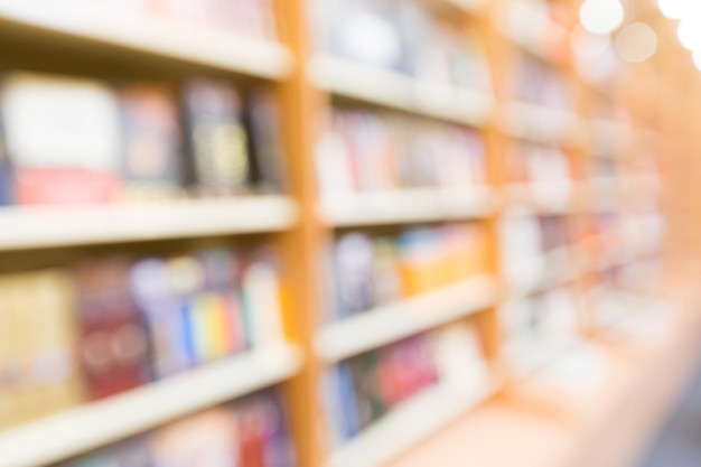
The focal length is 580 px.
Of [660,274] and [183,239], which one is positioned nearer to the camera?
[183,239]

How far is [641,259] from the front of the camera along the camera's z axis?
13.5ft

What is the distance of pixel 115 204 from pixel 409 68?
3.49 feet

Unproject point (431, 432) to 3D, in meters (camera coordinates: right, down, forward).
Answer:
(0.26, 0.63, 1.83)

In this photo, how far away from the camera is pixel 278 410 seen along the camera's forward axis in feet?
4.33

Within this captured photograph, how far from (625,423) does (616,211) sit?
149 cm

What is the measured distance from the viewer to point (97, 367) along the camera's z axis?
98 centimetres

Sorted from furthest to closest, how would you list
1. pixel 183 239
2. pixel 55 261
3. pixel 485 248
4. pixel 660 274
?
1. pixel 660 274
2. pixel 485 248
3. pixel 183 239
4. pixel 55 261

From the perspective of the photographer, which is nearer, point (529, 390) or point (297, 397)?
point (297, 397)

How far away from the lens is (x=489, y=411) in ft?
6.98

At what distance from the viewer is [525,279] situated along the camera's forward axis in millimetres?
2436

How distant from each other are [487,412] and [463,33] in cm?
140

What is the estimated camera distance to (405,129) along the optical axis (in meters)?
1.83

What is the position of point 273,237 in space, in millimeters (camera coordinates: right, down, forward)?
(-180, 11, 1357)

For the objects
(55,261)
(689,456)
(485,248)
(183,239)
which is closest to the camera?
(55,261)

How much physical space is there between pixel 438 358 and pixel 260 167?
100 cm

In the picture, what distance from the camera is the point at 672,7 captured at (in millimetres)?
2475

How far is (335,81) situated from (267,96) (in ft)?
0.69

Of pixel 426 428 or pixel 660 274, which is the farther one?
pixel 660 274

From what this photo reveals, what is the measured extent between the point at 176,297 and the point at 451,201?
109cm

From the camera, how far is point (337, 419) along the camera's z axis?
1.46 meters

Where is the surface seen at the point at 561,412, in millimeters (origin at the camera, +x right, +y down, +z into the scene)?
(753, 639, 2061)

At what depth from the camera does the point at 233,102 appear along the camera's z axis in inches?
48.9
